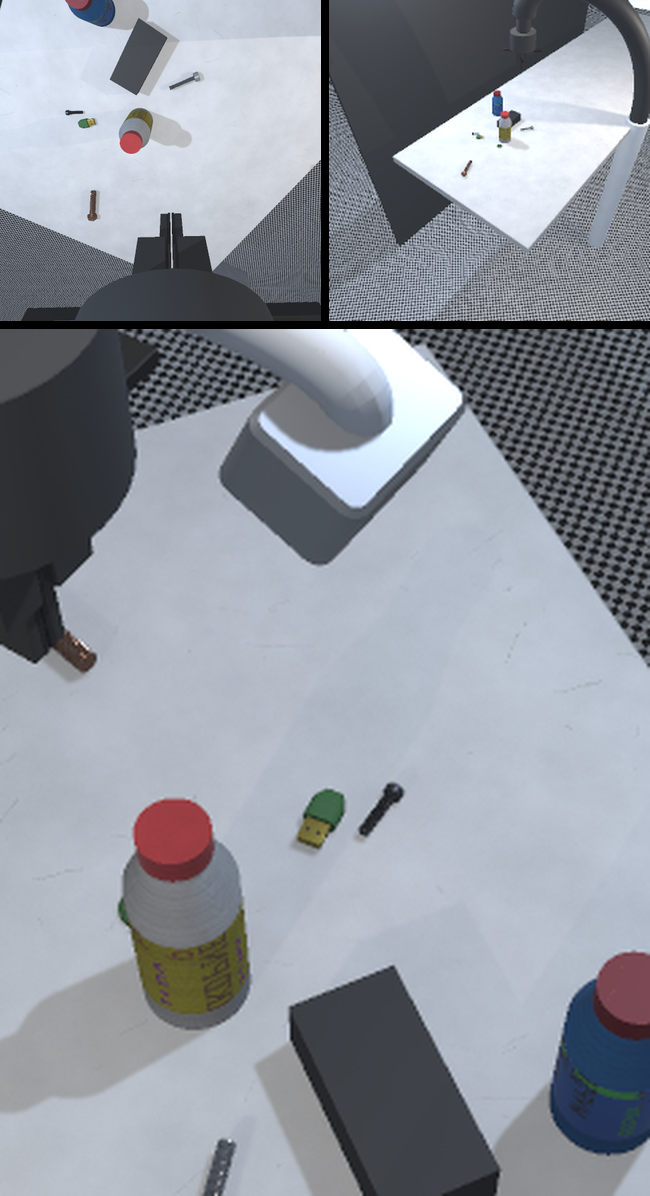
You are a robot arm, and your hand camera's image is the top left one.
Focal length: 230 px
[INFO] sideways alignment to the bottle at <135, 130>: Left 5 cm.
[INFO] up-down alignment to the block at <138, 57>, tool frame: Up 10 cm.
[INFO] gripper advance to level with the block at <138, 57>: 27 cm.
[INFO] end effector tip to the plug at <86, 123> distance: 32 cm.
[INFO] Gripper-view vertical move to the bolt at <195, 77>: Up.
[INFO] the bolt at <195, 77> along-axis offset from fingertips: 28 cm.
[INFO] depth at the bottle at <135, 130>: 32 cm.
